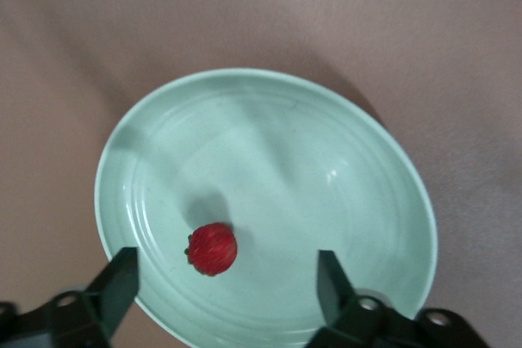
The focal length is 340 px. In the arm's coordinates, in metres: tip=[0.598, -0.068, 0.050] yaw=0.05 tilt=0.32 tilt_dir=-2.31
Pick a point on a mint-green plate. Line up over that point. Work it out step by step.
Mint-green plate: at (262, 152)
Going straight down, the gripper lands at: (252, 216)
Offset right in the image: about 0.007 m
Offset up in the image: about 0.045 m
Image right, in the arm's axes = (cos(yaw), sin(yaw)) = (cos(0.05), sin(0.05)) = (0.999, 0.050)
Image up, in the arm's axes = (-sin(yaw), cos(yaw)) = (-0.050, 0.999)
Move = offset right * image right + offset up * image up = 0.007 * (0.999, 0.050) + 0.045 * (-0.050, 0.999) = (0.005, 0.045) m
Target = tip + move = (0.598, -0.068) + (0.005, 0.045) = (0.603, -0.023) m
Length of the move = sqrt(0.005^2 + 0.045^2) = 0.045 m
Lined up before moving (within 0.02 m)? 0.045 >= 0.02, so no
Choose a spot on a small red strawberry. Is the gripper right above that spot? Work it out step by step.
Small red strawberry: at (210, 252)
Going straight down, the gripper lands at: (252, 216)
Offset right in the image: about -0.021 m
Offset up in the image: about -0.013 m
Image right, in the arm's axes = (cos(yaw), sin(yaw)) = (cos(0.05), sin(0.05)) = (0.999, 0.050)
Image up, in the arm's axes = (-sin(yaw), cos(yaw)) = (-0.050, 0.999)
Move = offset right * image right + offset up * image up = -0.021 * (0.999, 0.050) + (-0.013) * (-0.050, 0.999) = (-0.020, -0.014) m
Target = tip + move = (0.598, -0.068) + (-0.020, -0.014) = (0.578, -0.082) m
Length of the move = sqrt((-0.020)^2 + (-0.014)^2) = 0.024 m
Lined up (within 0.02 m)? 0.024 >= 0.02, so no
